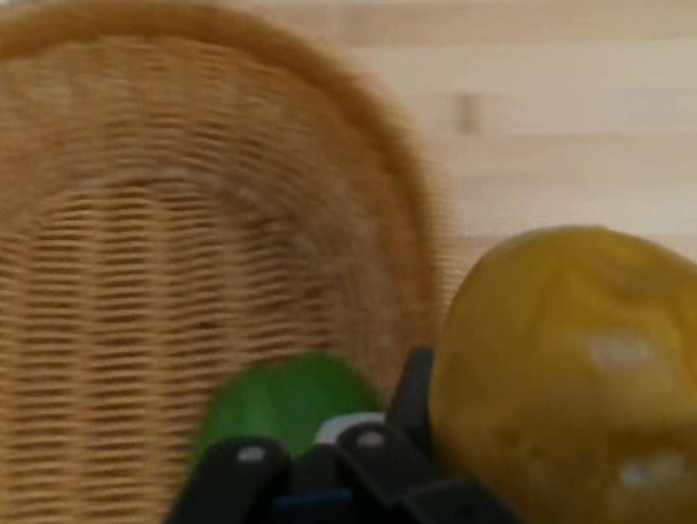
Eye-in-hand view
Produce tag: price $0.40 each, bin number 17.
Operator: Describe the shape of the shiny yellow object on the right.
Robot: rounded, like a plump oval
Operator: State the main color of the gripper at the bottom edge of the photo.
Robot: The gripper is mainly black.
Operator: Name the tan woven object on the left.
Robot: a wicker basket
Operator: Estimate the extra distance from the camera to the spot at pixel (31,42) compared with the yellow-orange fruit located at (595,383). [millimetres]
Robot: About 262 mm
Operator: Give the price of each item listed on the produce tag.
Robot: $0.40 each
